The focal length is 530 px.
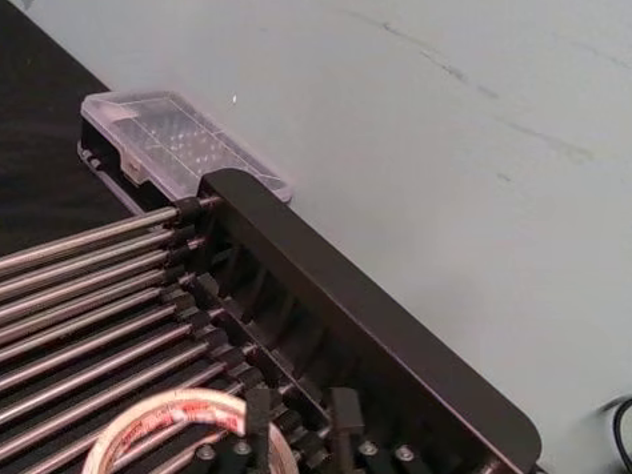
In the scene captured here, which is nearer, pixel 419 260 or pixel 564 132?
pixel 564 132

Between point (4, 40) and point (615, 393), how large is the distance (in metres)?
0.62

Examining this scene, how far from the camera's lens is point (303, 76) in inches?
14.39

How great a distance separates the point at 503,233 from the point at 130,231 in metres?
0.20

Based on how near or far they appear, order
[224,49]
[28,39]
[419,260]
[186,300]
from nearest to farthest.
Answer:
[186,300] < [419,260] < [224,49] < [28,39]

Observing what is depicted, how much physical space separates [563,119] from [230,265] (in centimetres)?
19.1

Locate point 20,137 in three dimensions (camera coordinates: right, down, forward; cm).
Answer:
(-24.1, -8.1, 41.4)

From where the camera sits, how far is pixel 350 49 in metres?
0.34

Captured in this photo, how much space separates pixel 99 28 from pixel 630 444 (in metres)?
0.55

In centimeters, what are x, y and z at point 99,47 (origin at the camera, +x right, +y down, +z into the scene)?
(-22.1, -19.4, 52.4)

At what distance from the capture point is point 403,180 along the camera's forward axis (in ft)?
1.10

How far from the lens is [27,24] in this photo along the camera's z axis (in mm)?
582

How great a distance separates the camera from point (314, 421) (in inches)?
11.12

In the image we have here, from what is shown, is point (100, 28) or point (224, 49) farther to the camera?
point (100, 28)

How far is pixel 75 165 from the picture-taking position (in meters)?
0.41

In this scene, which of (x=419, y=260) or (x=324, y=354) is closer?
(x=324, y=354)

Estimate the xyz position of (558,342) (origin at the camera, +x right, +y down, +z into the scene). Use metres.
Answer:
(0.135, 0.059, 0.299)

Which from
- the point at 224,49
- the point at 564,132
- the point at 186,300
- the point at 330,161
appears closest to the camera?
the point at 564,132

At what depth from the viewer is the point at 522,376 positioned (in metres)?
0.32

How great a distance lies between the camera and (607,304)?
10.88 inches

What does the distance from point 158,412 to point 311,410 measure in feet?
0.28

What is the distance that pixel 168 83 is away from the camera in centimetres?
46.6
